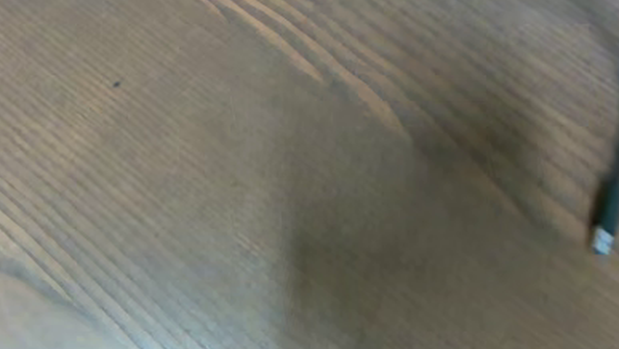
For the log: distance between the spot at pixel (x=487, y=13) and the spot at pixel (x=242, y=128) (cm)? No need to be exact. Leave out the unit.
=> 17
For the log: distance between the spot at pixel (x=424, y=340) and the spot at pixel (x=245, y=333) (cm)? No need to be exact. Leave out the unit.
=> 9
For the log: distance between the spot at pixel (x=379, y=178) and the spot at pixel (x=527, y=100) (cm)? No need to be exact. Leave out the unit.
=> 10
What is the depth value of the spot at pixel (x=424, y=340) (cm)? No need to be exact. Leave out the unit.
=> 27
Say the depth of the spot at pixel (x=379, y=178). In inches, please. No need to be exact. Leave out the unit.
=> 12
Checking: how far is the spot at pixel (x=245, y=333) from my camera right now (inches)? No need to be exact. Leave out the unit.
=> 10
